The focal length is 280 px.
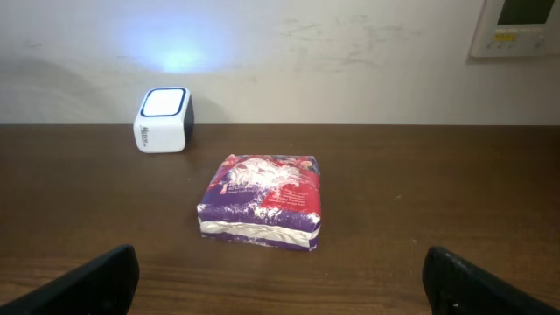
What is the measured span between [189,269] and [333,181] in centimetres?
23.9

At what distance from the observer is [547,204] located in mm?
375

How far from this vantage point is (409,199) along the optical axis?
0.388 metres

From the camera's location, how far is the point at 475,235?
329 mm

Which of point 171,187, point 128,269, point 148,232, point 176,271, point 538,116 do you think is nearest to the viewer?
point 128,269

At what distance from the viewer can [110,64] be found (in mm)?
592

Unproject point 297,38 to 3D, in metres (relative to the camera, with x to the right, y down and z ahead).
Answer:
(0.038, -0.228, 0.545)

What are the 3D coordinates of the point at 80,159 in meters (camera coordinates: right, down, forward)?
(-0.356, 0.006, 0.510)

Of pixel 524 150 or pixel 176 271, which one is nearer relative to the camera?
pixel 176 271

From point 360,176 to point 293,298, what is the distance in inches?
9.26

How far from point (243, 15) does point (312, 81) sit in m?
0.184

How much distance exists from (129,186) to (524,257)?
0.511 meters

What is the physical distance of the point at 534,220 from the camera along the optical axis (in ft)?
1.144

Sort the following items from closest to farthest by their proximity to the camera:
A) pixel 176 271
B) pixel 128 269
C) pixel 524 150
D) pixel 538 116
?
pixel 128 269, pixel 176 271, pixel 524 150, pixel 538 116

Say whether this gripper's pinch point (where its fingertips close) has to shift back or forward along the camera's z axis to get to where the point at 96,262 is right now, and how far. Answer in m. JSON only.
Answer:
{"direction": "back", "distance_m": 0.017}

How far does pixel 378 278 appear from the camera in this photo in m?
0.281

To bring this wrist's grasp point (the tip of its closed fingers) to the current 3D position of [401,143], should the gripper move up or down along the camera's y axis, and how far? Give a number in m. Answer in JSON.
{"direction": "up", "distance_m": 0.060}

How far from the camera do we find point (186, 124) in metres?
0.530

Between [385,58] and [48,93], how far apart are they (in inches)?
28.84

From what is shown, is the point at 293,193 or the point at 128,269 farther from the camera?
the point at 293,193

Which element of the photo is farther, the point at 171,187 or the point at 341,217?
the point at 171,187

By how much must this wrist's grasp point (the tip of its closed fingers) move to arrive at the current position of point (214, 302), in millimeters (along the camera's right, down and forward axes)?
(-58, 101, 169)

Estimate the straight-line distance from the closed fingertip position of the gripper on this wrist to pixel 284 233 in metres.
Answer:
0.212

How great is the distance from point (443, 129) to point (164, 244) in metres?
0.572

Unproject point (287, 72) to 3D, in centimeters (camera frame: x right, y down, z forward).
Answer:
(2.0, -17.1, 57.8)

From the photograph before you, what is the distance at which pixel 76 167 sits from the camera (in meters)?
0.485

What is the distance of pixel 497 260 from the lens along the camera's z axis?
0.975 feet
